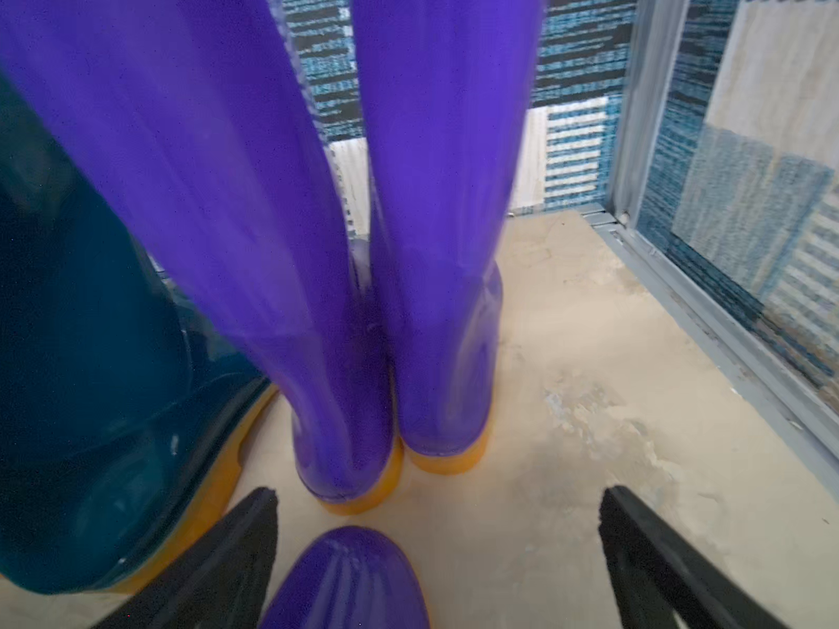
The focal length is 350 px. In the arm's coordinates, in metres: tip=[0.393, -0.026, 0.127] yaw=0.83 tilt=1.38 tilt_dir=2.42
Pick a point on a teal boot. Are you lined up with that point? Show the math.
Teal boot: at (50, 354)
Spot straight below the gripper: below the picture
Error right in the picture ~ -0.160 m
Error up in the picture ~ 0.060 m
Picture right, in the arm's axes = (cos(yaw), sin(yaw)) = (cos(0.83), sin(0.83)) = (0.675, 0.738)
Picture up, in the arm's axes = (-sin(yaw), cos(yaw)) = (-0.738, 0.675)
Move = error right * picture right + error up * picture up = -0.160 * (0.675, 0.738) + 0.060 * (-0.738, 0.675) = (-0.152, -0.078) m
Goal = tip + move = (0.393, -0.026) + (-0.152, -0.078) = (0.241, -0.104) m
Length of the move = sqrt((-0.152)**2 + (-0.078)**2) = 0.171 m
Lined up (within 0.02 m)? 0.171 >= 0.02, so no
